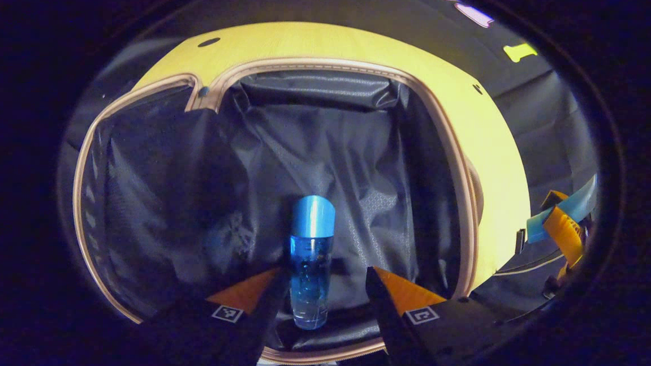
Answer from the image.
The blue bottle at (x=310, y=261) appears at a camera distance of 125 mm.
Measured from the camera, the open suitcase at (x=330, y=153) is 192 mm away.
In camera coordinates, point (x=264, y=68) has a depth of 145 mm.
